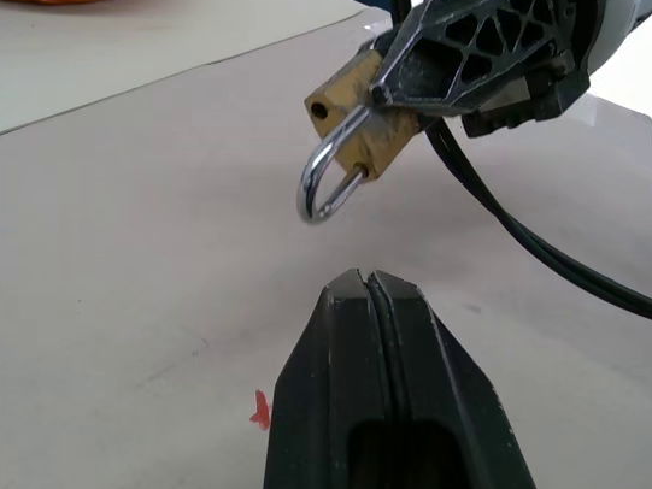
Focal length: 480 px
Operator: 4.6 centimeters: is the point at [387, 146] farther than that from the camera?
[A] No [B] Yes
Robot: B
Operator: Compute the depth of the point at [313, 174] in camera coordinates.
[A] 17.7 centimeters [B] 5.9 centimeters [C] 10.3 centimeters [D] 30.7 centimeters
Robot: C
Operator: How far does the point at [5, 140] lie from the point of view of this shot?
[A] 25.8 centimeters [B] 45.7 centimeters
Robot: A
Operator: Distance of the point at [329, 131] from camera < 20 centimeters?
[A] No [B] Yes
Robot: B
